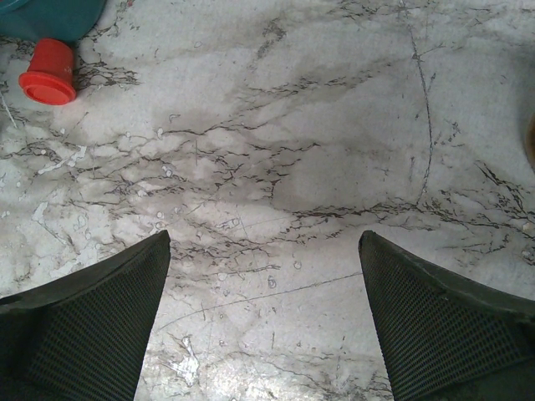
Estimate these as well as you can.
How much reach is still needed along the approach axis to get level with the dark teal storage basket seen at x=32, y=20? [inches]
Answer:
~6.4 in
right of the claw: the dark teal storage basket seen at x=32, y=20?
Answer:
no
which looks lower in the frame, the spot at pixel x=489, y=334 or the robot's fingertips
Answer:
the spot at pixel x=489, y=334
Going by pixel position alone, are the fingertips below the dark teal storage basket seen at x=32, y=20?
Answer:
yes
